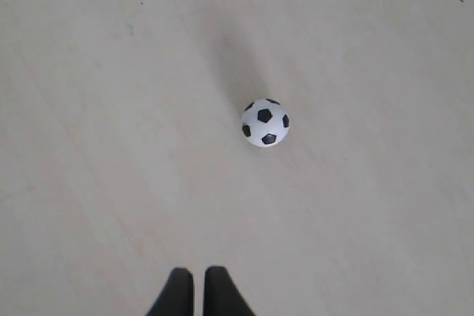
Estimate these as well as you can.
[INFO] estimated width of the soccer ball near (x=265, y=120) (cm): 3.2
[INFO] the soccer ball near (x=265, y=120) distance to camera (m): 0.291
